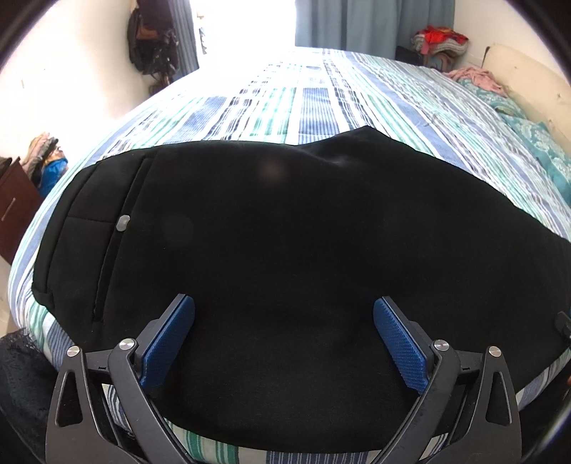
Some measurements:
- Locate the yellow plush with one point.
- I don't see a yellow plush.
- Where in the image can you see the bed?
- [321, 106]
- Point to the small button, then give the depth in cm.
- [123, 223], 11.3 centimeters
